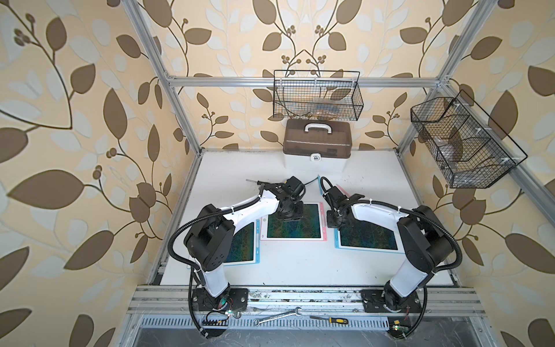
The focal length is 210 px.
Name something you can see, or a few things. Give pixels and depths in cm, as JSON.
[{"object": "aluminium front rail", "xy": [437, 300], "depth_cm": 77.4}]
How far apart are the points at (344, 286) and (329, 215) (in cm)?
26.6
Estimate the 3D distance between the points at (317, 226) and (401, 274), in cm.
39.1
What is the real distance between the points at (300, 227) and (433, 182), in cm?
67.1
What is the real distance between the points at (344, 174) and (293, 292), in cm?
61.1
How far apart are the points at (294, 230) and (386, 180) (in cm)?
55.9
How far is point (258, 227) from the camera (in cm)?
93.7
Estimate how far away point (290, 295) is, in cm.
77.3
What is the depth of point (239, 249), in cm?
87.2
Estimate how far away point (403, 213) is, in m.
0.523
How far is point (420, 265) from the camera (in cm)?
48.6
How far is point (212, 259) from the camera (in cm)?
46.3
